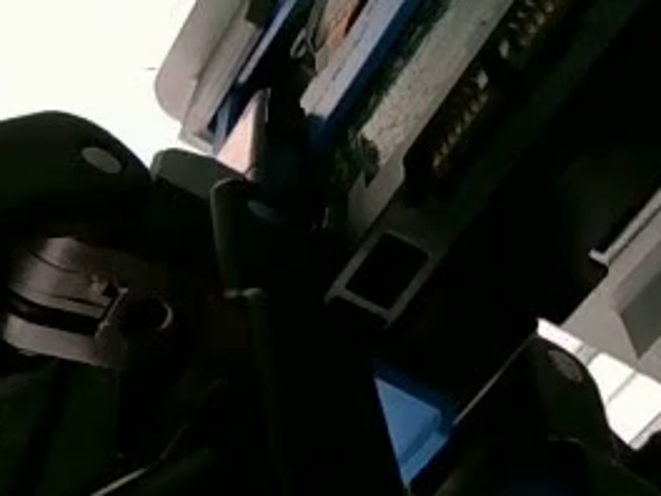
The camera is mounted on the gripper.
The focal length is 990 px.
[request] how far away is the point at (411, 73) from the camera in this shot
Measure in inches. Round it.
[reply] About 5 in.
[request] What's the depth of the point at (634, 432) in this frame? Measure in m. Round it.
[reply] About 0.33 m.
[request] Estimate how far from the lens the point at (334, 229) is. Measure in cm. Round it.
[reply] About 12 cm.
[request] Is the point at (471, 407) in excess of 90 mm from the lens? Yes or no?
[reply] Yes.
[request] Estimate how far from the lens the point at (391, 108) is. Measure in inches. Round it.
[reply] About 5 in.
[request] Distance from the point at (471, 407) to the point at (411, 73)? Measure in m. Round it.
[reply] About 0.04 m.
